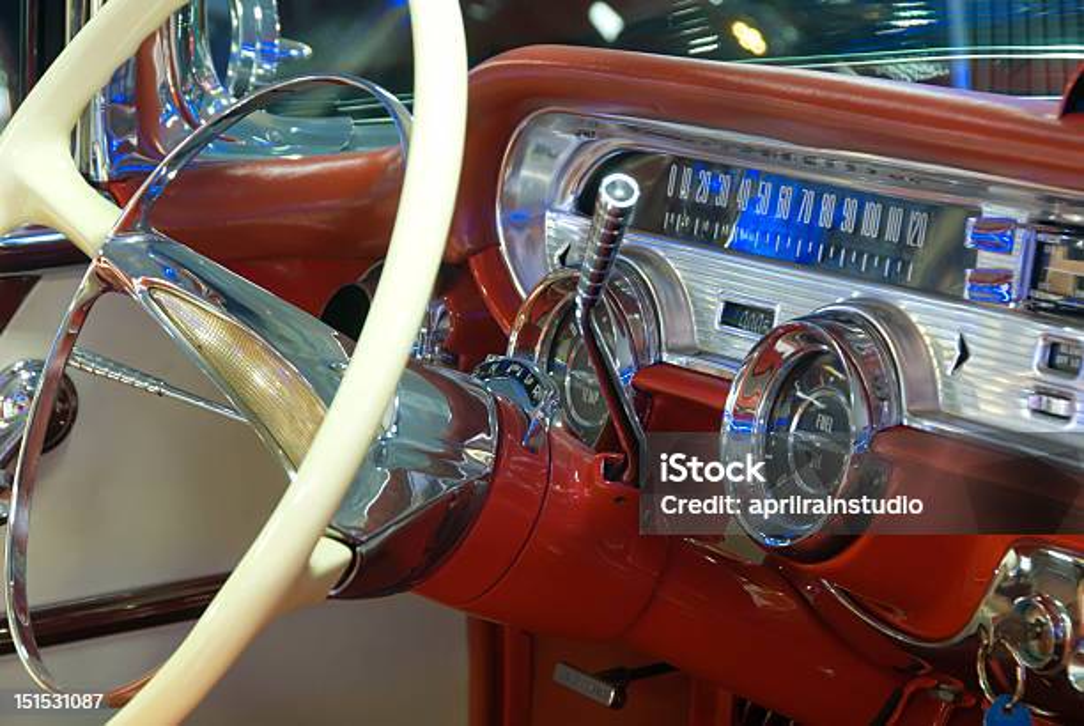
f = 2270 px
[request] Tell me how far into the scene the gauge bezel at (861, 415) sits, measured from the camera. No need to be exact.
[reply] approx. 41 inches
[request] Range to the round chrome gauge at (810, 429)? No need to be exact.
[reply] approx. 42 inches
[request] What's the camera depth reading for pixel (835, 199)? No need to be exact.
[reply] approx. 43 inches
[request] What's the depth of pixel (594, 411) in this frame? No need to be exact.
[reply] approx. 47 inches
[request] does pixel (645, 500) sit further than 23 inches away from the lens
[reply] yes
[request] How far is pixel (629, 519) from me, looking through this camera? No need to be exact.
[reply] approx. 43 inches
